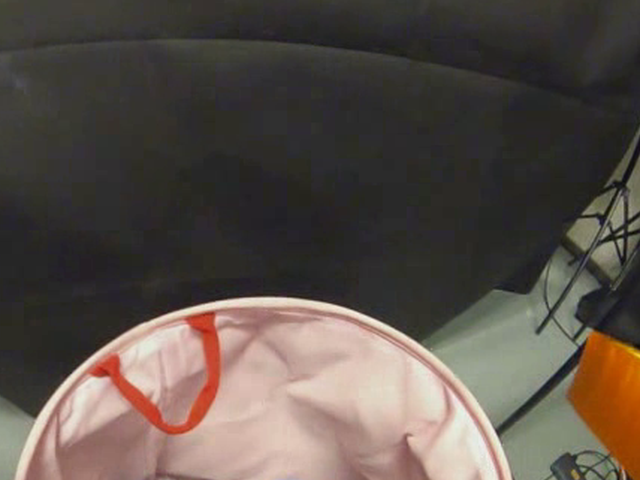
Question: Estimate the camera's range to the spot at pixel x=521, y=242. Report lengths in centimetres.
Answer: 69.7 cm or so.

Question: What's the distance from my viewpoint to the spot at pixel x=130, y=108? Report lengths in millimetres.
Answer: Approximately 453 mm.

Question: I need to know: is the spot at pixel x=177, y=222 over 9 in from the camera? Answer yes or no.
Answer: Yes.

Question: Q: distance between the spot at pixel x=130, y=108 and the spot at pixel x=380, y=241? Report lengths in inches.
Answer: My estimate is 14.1 in.

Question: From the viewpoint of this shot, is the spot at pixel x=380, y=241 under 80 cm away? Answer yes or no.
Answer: Yes.

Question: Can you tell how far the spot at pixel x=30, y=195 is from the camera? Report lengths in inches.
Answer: Approximately 17.8 in.

